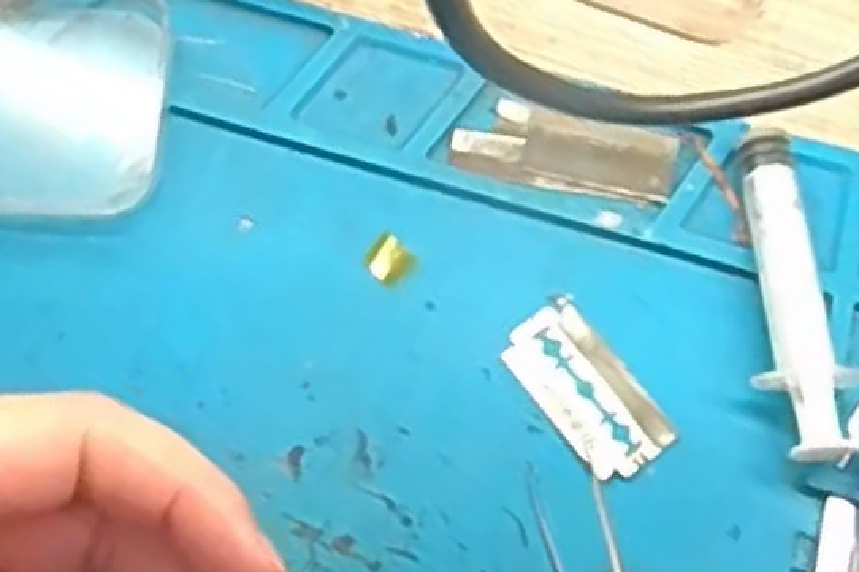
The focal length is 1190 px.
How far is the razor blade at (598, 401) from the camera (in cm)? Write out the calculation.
Endpoints: (525, 319), (646, 468)
Actual span ≈ 4.5 cm
Span in the image = √((646 − 525)² + (468 − 319)²) = 192 px
Depth = focal length × actual span ÷ span in the image = 1190 × 4.5 ÷ 192 = 27.9 cm
